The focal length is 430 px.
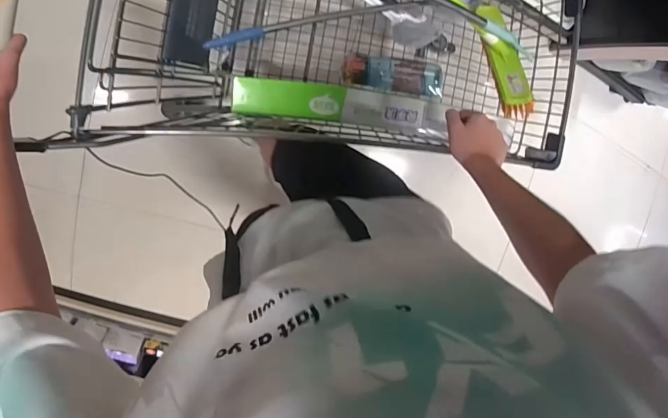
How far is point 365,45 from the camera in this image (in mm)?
905

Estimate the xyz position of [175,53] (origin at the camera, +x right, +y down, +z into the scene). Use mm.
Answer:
(-238, -250, 607)

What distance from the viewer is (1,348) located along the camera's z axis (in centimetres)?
23.5

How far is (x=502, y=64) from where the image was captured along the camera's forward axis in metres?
0.786

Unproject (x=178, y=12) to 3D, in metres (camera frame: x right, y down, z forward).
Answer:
(-0.227, -0.312, 0.583)

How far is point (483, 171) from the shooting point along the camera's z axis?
566 mm

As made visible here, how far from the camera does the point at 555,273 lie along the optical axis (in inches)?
15.59

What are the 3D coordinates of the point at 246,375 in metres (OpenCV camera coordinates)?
(-0.063, 0.123, 0.294)

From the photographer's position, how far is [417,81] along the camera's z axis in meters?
0.877

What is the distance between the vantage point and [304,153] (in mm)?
801

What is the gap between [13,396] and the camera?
0.712 ft

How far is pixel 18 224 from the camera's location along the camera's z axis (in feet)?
1.019
